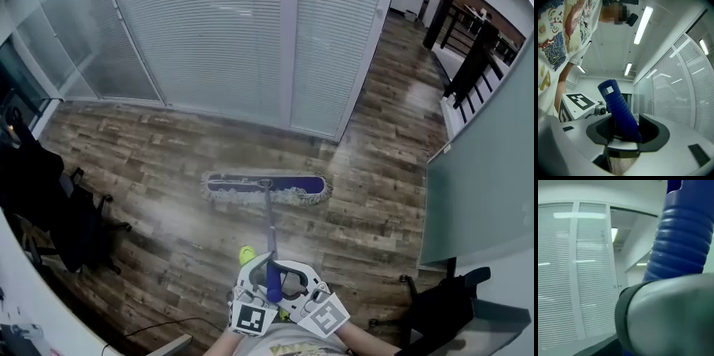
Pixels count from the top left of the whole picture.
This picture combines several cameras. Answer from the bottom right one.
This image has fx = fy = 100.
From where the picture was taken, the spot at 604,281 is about 46.9 inches away.
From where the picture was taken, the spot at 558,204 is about 50.0 inches away.
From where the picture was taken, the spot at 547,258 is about 41.8 inches away.
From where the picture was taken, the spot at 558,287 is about 40.3 inches away.
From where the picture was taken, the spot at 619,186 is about 66.0 inches away.
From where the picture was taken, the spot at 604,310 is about 43.2 inches away.
